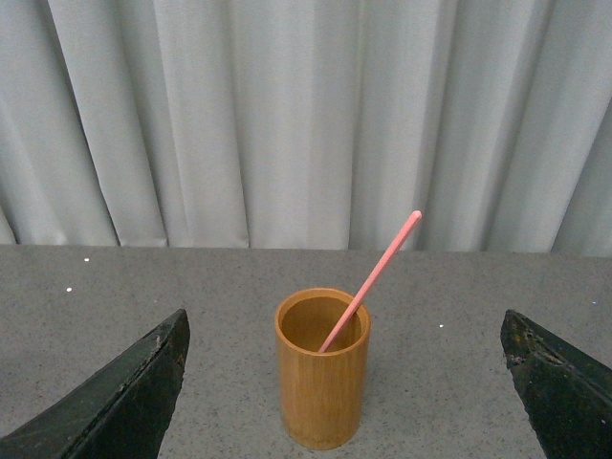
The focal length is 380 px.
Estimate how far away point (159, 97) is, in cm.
54.4
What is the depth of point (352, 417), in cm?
34.1
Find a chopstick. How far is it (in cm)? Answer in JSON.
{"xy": [370, 281], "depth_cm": 31.7}
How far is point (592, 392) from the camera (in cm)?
7.1
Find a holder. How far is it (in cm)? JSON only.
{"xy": [323, 382], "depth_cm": 30.3}
